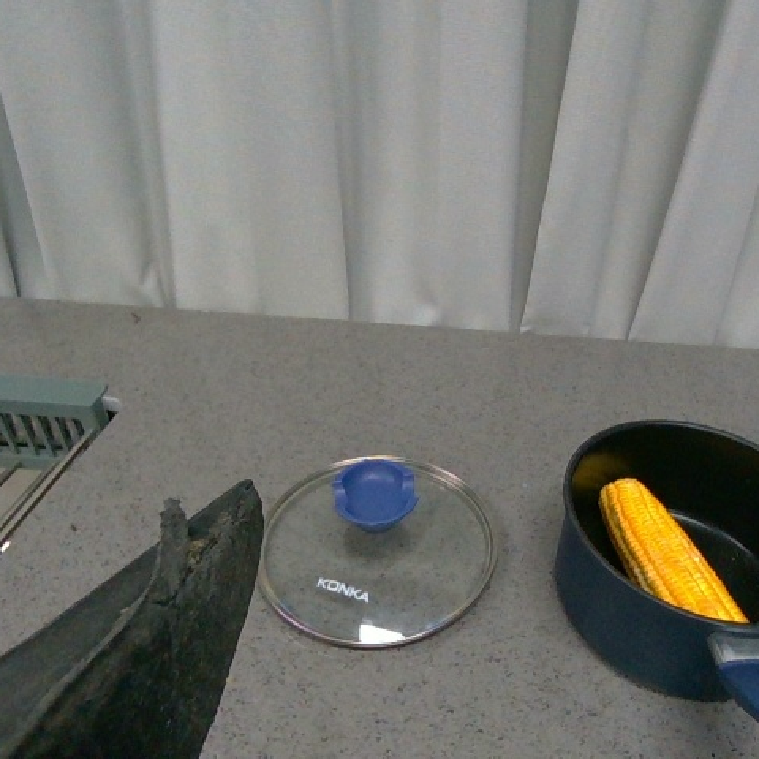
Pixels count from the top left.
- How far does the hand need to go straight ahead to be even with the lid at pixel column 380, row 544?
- roughly 25.4 centimeters
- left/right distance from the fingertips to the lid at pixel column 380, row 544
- left 6.8 centimeters
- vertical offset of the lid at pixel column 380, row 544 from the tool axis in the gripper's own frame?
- down 25.2 centimeters
